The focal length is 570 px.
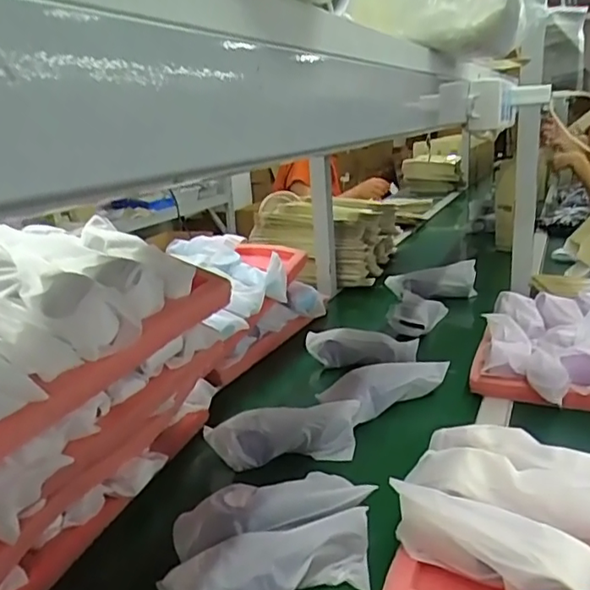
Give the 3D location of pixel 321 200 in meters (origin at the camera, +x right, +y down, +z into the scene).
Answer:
(0.058, -0.205, 1.238)

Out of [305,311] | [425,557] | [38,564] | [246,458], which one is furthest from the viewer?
[305,311]

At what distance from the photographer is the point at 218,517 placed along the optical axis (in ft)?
1.804

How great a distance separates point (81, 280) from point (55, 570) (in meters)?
0.288

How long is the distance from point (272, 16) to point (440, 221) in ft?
9.084

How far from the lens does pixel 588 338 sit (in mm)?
838

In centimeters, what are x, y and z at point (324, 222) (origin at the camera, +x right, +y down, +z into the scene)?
(6.6, -16.4, 129.2)

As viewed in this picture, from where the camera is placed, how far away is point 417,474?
0.587 meters

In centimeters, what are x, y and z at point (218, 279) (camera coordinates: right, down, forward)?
(-9.3, -1.9, 69.1)

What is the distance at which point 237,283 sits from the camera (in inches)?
41.26

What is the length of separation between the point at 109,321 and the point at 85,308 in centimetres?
2.7

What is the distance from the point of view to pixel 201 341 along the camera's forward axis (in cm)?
69.5

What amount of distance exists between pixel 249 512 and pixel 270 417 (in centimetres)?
17.9

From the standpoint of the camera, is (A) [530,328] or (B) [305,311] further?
(B) [305,311]

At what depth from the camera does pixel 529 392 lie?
32.26 inches

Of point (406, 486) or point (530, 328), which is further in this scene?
point (530, 328)

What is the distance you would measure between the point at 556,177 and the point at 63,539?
2.505 meters

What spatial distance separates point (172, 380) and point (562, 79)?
5.037 ft

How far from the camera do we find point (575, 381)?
79.0 centimetres

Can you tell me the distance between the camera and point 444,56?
463mm

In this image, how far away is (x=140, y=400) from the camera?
0.627 metres

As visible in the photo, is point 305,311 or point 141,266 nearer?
point 141,266

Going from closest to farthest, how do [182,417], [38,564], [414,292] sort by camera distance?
[38,564], [182,417], [414,292]
